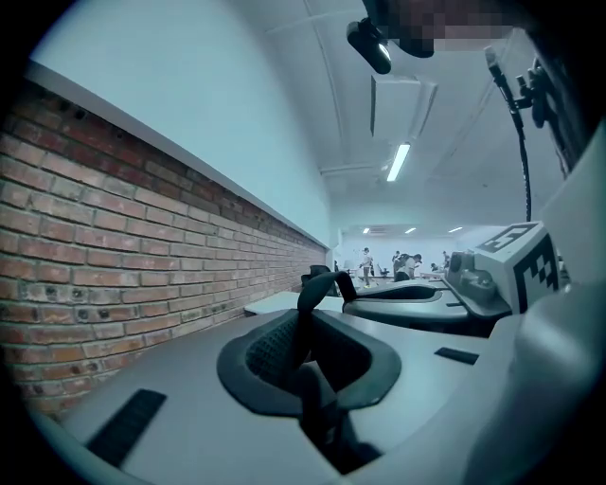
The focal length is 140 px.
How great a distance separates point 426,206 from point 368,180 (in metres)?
1.939

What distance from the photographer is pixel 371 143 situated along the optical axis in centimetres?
208.7

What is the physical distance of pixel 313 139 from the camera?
7.014 feet

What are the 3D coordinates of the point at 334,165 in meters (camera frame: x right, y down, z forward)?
(0.619, -1.478, 2.564)

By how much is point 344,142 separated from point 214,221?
2.499 meters

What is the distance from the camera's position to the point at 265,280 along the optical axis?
1.114 meters

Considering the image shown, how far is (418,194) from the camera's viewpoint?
330.9cm

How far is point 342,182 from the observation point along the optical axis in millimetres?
3384

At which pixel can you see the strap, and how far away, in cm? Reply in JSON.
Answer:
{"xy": [305, 327], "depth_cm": 9.8}

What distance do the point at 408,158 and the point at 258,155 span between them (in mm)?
3033

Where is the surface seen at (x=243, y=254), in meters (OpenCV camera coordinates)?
(-0.379, 0.085, 0.882)

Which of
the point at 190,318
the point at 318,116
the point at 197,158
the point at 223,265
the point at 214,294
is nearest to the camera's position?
the point at 197,158

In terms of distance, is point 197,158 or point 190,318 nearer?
point 197,158

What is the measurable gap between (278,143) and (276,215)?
596mm

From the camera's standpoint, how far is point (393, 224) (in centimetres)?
353.5

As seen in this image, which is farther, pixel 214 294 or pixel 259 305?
pixel 259 305

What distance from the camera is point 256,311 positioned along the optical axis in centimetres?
83.6

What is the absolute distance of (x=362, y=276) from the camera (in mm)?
4085
